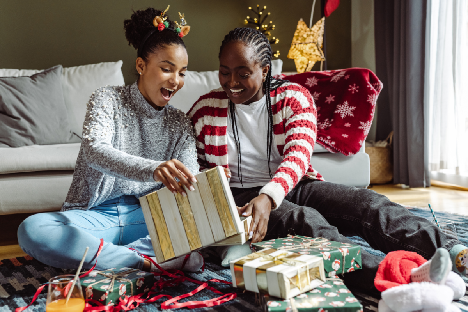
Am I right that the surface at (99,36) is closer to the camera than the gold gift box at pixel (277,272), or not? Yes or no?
no
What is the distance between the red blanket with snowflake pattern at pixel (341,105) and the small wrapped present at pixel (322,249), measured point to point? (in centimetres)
141.0 cm
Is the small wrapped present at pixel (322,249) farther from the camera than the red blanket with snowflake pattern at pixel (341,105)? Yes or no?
no
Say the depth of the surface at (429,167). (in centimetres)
388.5 cm
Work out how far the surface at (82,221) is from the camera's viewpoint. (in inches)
79.4 in
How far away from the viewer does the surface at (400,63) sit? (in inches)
155.9 in
